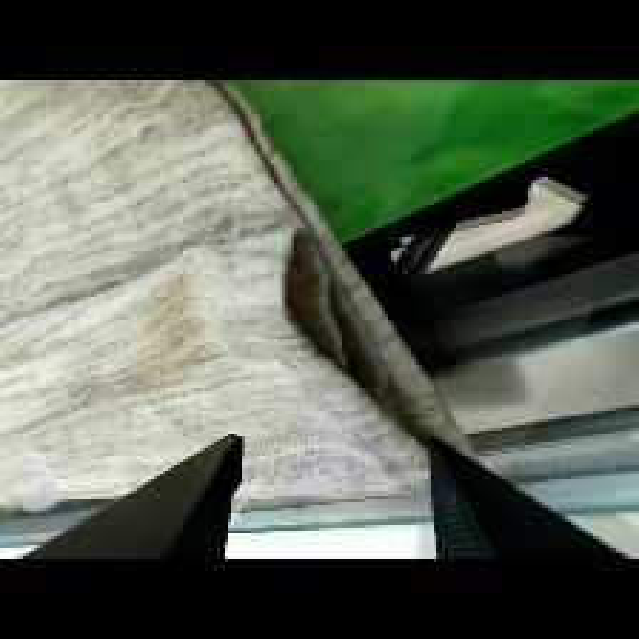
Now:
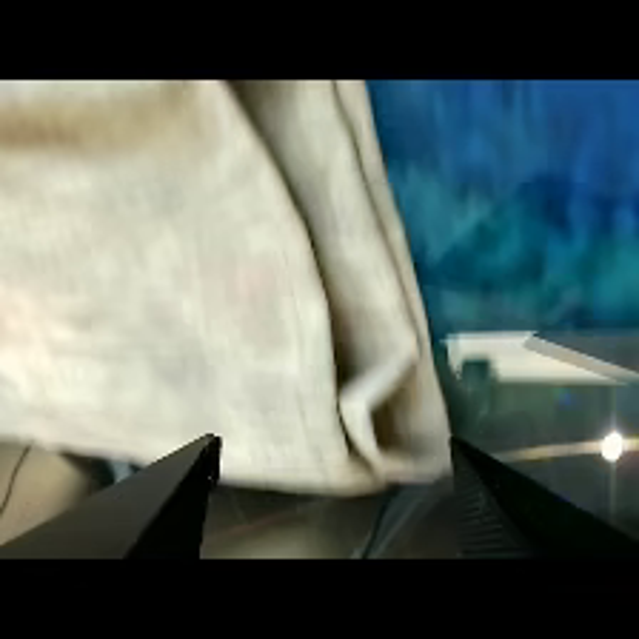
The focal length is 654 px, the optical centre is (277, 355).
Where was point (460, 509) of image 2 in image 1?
on the gripper
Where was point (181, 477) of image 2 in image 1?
on the gripper
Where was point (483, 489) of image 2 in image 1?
on the gripper
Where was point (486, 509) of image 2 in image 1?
on the gripper
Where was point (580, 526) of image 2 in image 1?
on the gripper
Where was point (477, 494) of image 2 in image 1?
on the gripper
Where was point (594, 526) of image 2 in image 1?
on the gripper
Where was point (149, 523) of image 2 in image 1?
on the gripper
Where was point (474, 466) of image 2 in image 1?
on the gripper
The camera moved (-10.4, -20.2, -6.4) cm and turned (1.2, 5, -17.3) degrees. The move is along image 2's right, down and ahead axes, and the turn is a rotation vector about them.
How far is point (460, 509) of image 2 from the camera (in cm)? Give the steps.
Same point in image 1: it moves with the camera, so can't triangulate
Depth ≈ 15.4 cm
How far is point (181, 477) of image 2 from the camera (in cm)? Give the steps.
Same point in image 1: it moves with the camera, so can't triangulate
Depth ≈ 13.7 cm
